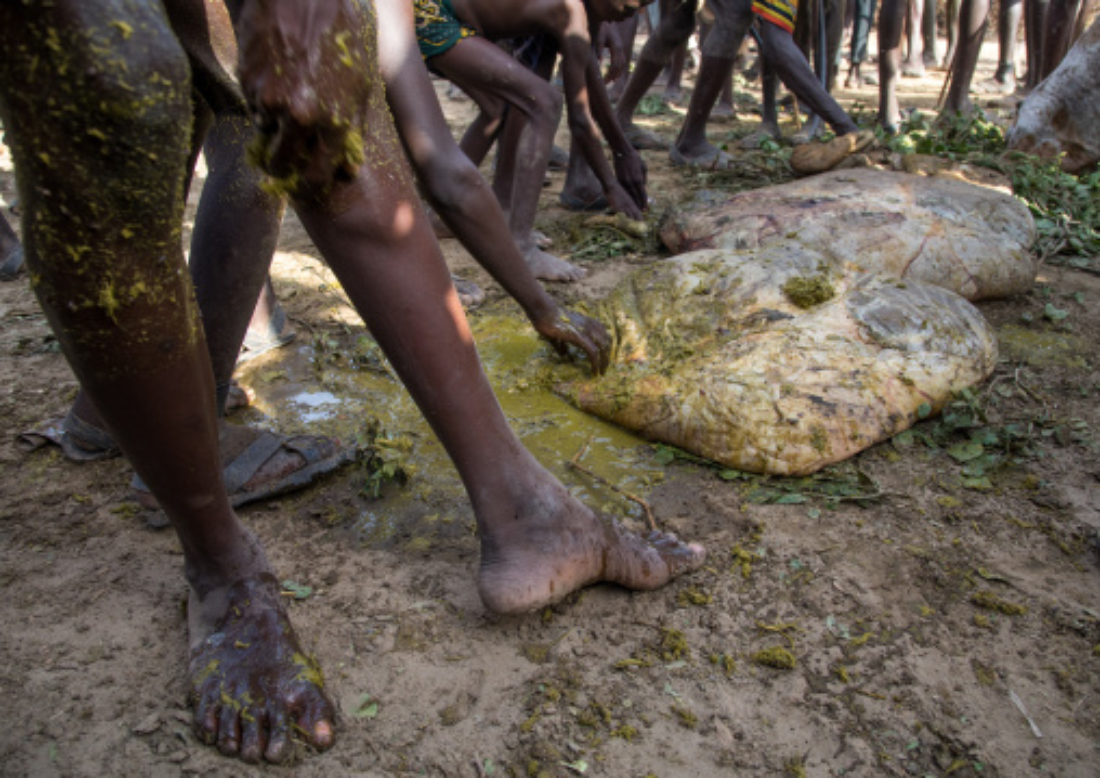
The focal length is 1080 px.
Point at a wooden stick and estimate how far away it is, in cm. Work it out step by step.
Position in the image: (611, 486)
Edges: (574, 454), (657, 527)
Size in the image = √((657 − 574)² + (527 − 454)²) = 111 px
Physical size ≈ 11.0 cm
Depth = focal length × physical size ÷ size in the image = 1080 × 11.0 ÷ 111 = 107.0 cm
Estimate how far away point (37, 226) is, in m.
0.677
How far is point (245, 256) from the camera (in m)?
0.987
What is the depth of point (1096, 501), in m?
0.995
